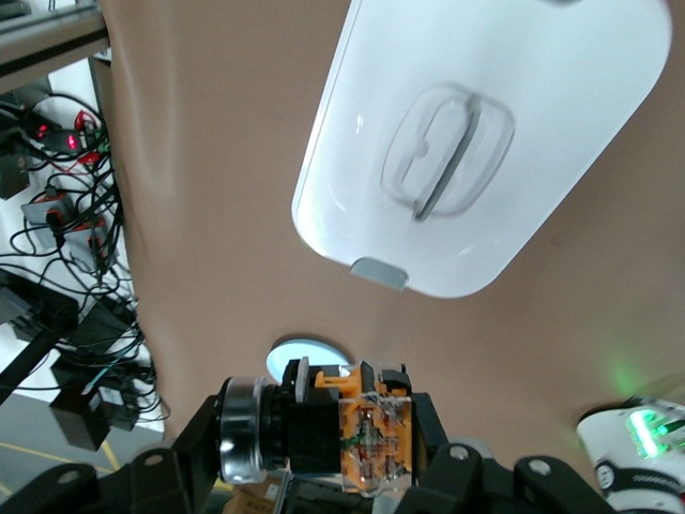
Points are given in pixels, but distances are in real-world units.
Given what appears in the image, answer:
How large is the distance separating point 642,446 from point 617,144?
56.6 centimetres

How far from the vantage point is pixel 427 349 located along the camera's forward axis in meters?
0.779

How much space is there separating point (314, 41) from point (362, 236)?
0.761 ft

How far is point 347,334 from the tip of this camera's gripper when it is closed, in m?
0.632

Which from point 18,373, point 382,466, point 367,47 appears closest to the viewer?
point 382,466

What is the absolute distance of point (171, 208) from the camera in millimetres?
662

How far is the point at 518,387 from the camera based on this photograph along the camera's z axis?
80.4cm

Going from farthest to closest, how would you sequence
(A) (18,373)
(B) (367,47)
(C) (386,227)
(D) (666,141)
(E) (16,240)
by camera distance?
(A) (18,373)
(E) (16,240)
(D) (666,141)
(C) (386,227)
(B) (367,47)

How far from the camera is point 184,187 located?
631 mm

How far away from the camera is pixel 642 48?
293mm

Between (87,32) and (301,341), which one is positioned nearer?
(87,32)

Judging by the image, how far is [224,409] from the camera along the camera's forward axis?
136 mm

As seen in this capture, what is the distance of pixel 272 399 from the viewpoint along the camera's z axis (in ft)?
0.458

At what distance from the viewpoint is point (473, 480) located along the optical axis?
10.0 centimetres

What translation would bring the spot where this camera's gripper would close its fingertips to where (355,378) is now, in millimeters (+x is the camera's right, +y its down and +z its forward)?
(15, -18, -18)

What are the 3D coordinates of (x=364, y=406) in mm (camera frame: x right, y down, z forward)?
(6, 48, 134)

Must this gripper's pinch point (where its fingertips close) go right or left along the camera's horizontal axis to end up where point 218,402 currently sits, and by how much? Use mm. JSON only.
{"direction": "left", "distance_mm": 32}

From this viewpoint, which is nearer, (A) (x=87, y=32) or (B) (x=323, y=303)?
(A) (x=87, y=32)

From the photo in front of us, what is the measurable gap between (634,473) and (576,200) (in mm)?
523

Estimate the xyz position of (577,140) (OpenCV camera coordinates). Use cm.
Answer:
(19.5, -9.9, 34.4)

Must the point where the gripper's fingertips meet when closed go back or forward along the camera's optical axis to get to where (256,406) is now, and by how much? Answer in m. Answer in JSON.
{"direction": "back", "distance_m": 0.028}

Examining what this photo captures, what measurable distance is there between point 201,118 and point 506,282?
19.90 inches

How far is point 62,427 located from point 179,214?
0.772 m

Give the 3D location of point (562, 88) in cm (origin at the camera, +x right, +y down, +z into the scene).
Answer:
(16.9, -13.2, 31.9)

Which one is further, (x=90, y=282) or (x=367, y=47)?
(x=90, y=282)

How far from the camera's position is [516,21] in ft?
0.971

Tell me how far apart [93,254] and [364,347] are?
0.516 meters
